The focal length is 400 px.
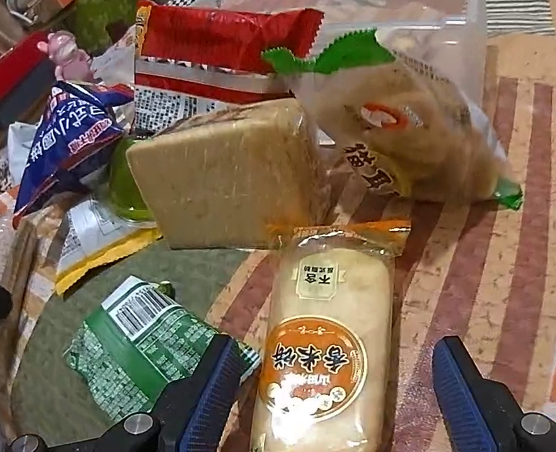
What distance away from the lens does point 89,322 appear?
5.36 inches

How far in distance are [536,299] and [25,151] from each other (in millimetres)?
897

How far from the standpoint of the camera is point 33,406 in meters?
0.16

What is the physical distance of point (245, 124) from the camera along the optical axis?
0.469 ft

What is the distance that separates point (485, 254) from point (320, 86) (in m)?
0.09

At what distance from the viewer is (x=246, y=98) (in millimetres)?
182

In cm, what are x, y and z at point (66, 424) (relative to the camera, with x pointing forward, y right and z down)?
(14.7, -9.7, 8.5)

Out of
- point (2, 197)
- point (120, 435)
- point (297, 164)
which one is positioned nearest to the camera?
point (120, 435)

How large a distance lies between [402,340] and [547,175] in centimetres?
11.4

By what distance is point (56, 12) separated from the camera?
1287 mm

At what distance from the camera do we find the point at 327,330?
0.11 meters

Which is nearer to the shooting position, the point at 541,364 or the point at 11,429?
the point at 541,364

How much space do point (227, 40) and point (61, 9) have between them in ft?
5.27

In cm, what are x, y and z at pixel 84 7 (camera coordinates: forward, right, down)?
(132.3, -80.0, -86.9)

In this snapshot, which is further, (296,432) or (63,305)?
(63,305)

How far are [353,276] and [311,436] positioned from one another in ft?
0.15

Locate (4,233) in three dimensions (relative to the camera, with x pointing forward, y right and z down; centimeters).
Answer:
(22.7, -18.5, 0.2)

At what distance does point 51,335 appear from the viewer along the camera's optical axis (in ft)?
0.60

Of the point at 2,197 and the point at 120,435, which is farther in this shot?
the point at 2,197

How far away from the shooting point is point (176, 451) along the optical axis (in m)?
0.07

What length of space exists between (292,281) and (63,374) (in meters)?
0.13

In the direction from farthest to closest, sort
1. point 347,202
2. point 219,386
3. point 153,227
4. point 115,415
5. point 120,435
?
point 153,227, point 347,202, point 115,415, point 219,386, point 120,435

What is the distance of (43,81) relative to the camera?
1.04 m
